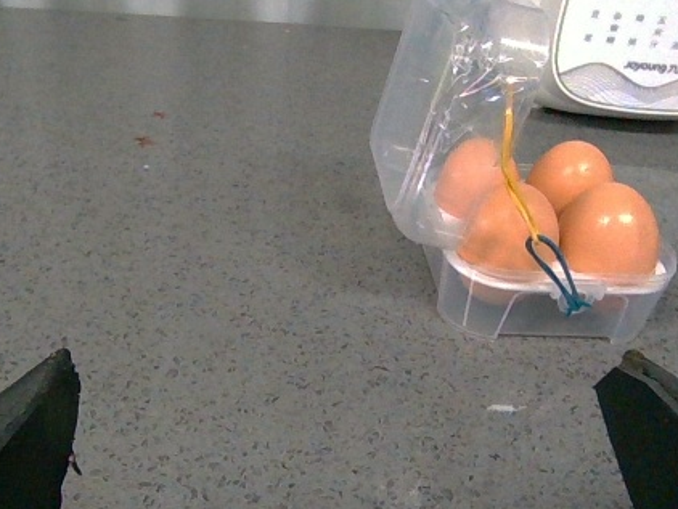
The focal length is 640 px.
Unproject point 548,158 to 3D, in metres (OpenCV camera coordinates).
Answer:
(0.100, -0.047, 0.317)

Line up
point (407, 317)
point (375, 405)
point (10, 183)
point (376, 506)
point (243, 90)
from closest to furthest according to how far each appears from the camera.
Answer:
point (376, 506) < point (375, 405) < point (407, 317) < point (10, 183) < point (243, 90)

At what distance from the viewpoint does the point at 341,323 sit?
28.3 centimetres

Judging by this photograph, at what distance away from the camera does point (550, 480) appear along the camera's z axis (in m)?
0.222

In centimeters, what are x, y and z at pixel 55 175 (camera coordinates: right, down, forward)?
(-17.4, -4.8, 37.8)

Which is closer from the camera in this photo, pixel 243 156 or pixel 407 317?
pixel 407 317

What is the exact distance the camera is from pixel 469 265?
0.894 ft

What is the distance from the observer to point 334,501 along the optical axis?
20.5cm

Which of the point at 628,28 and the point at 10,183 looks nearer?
the point at 10,183

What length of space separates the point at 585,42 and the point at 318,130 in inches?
7.91

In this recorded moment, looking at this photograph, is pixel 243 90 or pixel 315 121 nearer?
pixel 315 121

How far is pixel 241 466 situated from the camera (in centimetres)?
21.3

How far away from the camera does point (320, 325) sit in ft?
0.920

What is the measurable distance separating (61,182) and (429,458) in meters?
0.270

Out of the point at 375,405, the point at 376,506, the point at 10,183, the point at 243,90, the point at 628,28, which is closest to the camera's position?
the point at 376,506

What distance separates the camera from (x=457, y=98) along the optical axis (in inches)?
9.04

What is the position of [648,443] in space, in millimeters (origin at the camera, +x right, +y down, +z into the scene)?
(43, 27, 94)

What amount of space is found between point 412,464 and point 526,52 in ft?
0.469

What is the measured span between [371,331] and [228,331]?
6.1 centimetres

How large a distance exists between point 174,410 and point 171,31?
1.882 ft

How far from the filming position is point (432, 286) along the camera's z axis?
0.314m

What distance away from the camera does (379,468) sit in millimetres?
219

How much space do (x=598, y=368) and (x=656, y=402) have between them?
195mm
